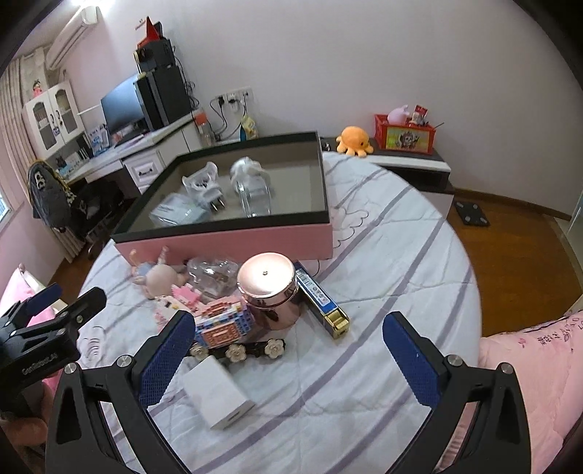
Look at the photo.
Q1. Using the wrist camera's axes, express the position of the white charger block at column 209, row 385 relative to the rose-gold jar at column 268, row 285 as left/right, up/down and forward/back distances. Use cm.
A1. left 4.5 cm, down 7.6 cm and back 2.1 cm

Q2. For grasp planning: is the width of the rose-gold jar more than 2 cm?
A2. yes

